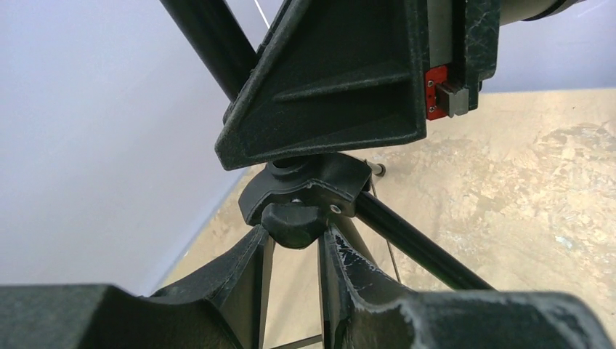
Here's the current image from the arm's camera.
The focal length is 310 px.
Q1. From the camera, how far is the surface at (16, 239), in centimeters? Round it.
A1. 39 centimeters

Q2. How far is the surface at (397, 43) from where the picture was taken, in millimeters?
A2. 99 millimeters

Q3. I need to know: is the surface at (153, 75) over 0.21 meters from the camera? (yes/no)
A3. Yes

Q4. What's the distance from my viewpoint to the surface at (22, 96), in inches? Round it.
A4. 15 inches

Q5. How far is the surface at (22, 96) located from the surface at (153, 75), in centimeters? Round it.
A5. 17 centimeters

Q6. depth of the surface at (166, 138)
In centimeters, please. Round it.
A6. 52 centimeters

